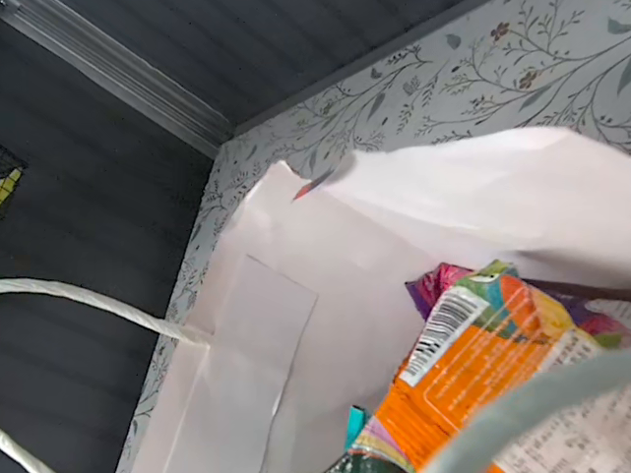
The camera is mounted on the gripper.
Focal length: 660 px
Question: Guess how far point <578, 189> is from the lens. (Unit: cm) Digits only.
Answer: 17.1

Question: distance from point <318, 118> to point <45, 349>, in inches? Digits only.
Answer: 17.3

